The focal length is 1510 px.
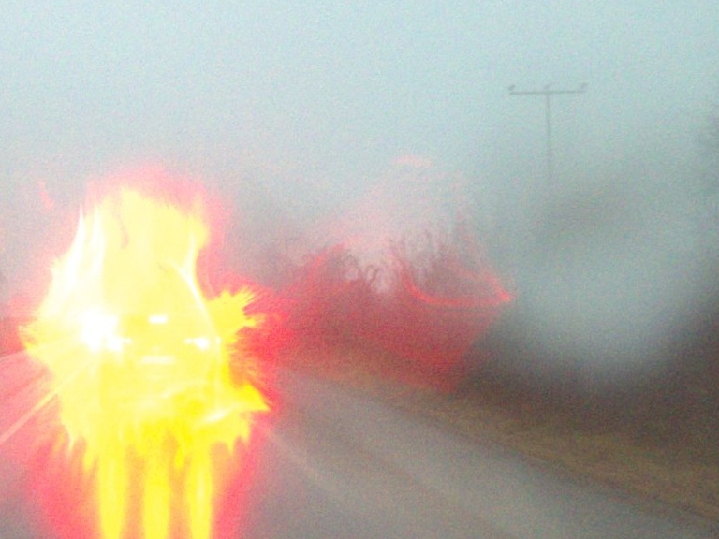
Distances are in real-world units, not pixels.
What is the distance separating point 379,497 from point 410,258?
26283mm

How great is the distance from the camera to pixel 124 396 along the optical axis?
21.5 m

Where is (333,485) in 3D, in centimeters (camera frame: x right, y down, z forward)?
(-23, 188, 1380)

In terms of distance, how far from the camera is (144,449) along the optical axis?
70.8 feet

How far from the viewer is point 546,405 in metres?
24.5

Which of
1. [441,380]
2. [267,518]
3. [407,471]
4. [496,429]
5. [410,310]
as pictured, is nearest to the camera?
[267,518]

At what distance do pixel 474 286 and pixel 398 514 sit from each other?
17.6 metres

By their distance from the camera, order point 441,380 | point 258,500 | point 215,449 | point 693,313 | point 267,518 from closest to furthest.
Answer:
point 267,518 < point 258,500 < point 693,313 < point 215,449 < point 441,380

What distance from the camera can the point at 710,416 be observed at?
18.0m

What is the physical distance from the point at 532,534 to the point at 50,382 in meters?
10.9

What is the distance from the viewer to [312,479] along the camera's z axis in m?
15.2

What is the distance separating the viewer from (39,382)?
21.2 metres

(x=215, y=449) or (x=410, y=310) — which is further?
(x=410, y=310)

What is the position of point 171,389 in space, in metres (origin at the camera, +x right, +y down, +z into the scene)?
(-2.69, 1.65, 21.60)

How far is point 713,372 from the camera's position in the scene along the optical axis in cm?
1744

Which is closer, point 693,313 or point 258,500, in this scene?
point 258,500

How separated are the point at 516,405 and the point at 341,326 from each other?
2681 cm

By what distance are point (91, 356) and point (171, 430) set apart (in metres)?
1.56

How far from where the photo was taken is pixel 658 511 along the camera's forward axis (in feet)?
49.0

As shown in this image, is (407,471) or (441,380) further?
(441,380)

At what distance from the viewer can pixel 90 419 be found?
21.4 meters

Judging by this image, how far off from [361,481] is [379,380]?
22.3 meters

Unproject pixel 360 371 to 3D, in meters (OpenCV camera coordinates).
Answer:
(0.03, 2.69, 42.21)
